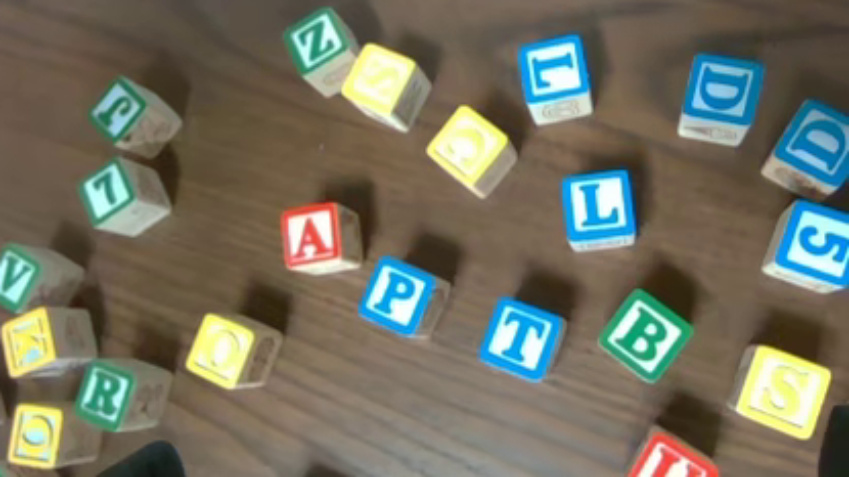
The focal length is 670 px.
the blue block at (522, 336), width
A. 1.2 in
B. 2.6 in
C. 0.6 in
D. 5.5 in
A. 1.2 in
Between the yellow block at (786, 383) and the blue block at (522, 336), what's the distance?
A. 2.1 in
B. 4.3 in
B. 4.3 in
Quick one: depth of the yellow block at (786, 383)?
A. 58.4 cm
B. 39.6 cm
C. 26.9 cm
C. 26.9 cm
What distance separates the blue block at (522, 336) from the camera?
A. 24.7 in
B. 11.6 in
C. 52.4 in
B. 11.6 in
